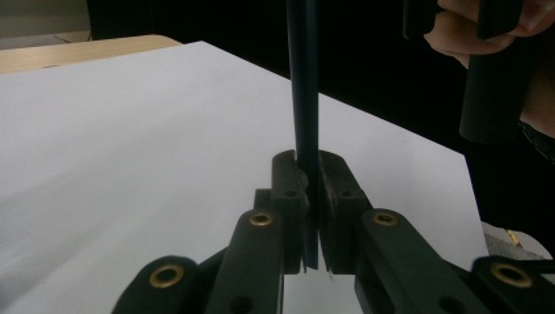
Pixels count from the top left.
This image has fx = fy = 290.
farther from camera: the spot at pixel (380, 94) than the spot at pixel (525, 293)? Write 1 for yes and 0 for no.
1

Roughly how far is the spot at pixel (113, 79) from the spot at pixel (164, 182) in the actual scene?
It's about 7.3 inches.

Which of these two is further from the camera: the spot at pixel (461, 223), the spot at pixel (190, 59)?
The spot at pixel (190, 59) is farther.

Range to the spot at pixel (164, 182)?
About 9.0 inches.

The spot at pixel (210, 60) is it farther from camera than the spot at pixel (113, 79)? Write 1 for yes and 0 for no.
1

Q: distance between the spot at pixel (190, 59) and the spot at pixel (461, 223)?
Best guess: 16.9 inches.

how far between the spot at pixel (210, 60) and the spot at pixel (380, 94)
My estimate is 30.6 inches.

